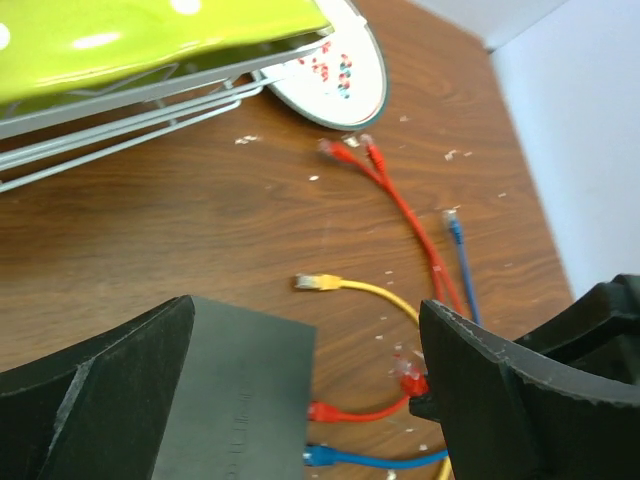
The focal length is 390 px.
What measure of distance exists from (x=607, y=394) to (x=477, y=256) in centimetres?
46.7

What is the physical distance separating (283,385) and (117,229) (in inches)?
5.83

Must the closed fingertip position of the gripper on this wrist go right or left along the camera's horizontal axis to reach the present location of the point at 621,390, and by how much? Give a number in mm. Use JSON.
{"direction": "right", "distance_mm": 59}

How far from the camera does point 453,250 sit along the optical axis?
0.475m

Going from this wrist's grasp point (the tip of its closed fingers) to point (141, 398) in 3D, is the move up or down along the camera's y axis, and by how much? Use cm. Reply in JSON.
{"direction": "down", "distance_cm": 1.8}

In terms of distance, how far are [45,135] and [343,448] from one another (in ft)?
0.979

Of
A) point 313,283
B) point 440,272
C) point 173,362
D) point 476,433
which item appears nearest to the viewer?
point 476,433

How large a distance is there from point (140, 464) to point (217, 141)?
0.254 m

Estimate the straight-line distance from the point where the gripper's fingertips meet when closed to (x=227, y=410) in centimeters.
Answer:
12.5

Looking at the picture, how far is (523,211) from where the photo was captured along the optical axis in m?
0.638

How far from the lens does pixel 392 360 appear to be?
0.361 metres

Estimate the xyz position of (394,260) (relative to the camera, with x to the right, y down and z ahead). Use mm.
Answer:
(70, 18, 403)

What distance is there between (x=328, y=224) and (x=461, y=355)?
26.3 cm

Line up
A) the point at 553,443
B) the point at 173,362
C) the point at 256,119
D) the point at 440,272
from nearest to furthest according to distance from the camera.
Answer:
the point at 553,443 < the point at 173,362 < the point at 256,119 < the point at 440,272

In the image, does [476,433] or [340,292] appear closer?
[476,433]

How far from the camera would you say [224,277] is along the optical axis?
28.3 cm

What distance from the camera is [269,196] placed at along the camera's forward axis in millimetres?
329

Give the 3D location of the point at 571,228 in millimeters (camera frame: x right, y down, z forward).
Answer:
(455, -27, 717)

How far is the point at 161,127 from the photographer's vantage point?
0.277 m

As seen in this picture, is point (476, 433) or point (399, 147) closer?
point (476, 433)

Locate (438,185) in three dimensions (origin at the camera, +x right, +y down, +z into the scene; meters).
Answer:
(0.143, -0.074, 0.497)

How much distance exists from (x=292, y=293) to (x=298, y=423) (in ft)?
0.322

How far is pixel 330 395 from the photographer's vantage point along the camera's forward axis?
30.9 centimetres

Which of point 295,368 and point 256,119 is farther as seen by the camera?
point 256,119

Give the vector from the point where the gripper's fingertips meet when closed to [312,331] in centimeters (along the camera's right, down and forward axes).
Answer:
(-0.2, 4.0, 13.8)

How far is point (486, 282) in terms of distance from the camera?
1.647ft

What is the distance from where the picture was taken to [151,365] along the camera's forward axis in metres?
0.112
